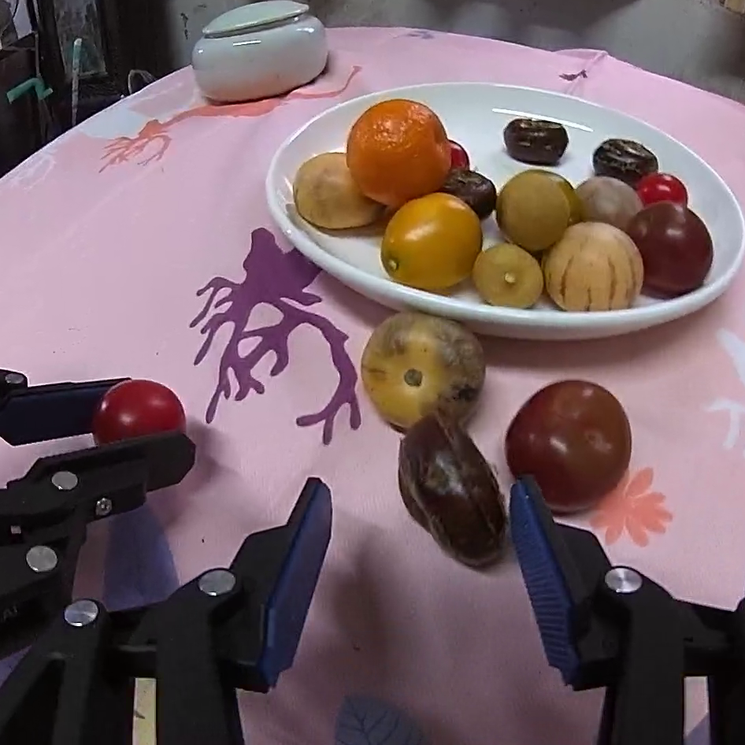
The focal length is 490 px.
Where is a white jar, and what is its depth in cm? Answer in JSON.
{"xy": [260, 50], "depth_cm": 35.1}
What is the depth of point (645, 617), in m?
0.06
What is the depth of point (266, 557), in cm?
8.6
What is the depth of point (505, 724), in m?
0.11
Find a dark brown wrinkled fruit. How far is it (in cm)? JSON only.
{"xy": [448, 487], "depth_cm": 12.0}
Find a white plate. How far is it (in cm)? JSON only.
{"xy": [474, 113], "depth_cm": 31.1}
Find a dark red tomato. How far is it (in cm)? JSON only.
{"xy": [570, 434], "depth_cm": 13.2}
